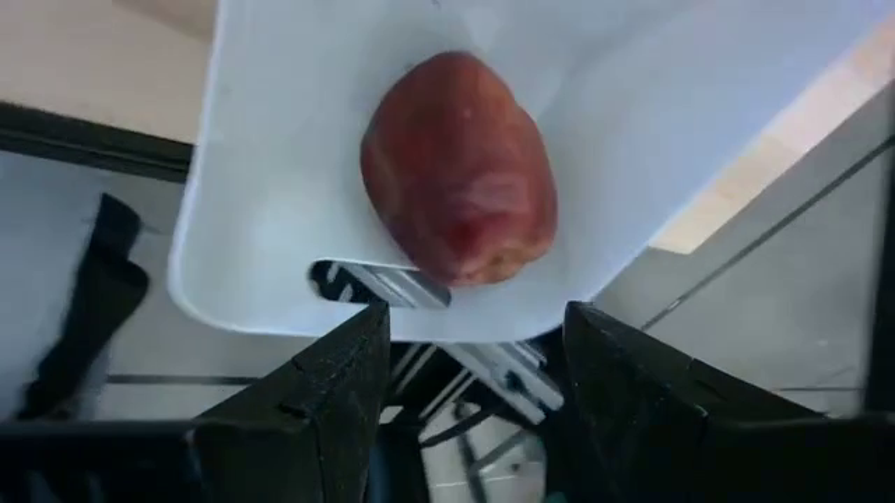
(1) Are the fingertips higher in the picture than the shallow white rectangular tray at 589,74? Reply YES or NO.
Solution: NO.
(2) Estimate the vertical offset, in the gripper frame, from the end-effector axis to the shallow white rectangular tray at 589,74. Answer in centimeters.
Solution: For the arm to point straight at the shallow white rectangular tray at 589,74, its up/down shift in the tool frame is 5.9 cm up.
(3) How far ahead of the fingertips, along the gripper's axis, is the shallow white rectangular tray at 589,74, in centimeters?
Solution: Projected onto the approach axis, the distance from the fingertips to the shallow white rectangular tray at 589,74 comes to 9.2 cm.
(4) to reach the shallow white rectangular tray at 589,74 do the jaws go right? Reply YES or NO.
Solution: YES.
